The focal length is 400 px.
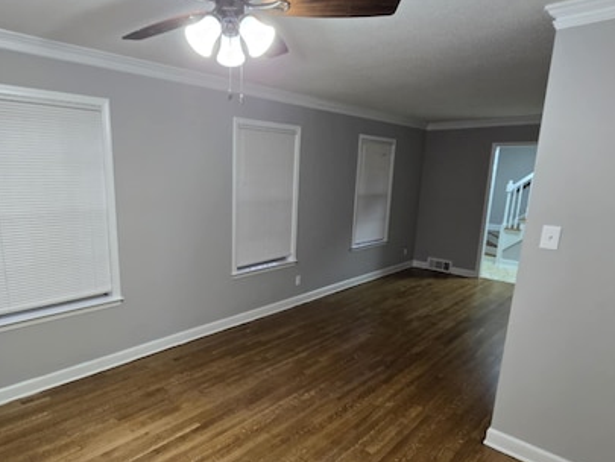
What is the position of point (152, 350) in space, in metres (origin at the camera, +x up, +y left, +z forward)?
(-1.03, 1.34, 3.25)

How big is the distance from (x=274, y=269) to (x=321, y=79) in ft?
6.36

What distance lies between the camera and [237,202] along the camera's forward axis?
12.6ft

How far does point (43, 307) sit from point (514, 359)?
3.01 meters

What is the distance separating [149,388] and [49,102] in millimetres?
2053

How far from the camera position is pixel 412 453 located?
2.32 meters

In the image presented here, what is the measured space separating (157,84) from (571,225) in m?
2.82

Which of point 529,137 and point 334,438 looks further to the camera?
point 529,137

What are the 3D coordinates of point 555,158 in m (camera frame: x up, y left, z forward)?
(0.34, -1.19, 2.18)

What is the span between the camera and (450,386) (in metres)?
3.11

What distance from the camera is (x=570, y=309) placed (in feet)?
7.15

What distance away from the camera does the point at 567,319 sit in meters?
2.19

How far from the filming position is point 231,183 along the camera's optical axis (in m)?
3.74

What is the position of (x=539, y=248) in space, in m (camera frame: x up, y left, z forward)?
(-0.10, -1.17, 2.24)

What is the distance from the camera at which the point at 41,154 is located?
248 centimetres

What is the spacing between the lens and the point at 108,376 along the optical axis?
2853 mm

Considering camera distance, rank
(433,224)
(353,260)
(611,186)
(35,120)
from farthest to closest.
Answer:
(433,224) → (353,260) → (35,120) → (611,186)

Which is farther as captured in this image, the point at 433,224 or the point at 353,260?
the point at 433,224

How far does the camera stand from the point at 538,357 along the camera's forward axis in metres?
2.28

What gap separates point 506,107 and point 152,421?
16.1 feet

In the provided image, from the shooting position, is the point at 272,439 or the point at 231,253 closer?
the point at 272,439

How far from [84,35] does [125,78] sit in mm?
521

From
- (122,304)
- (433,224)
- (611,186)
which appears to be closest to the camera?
(611,186)
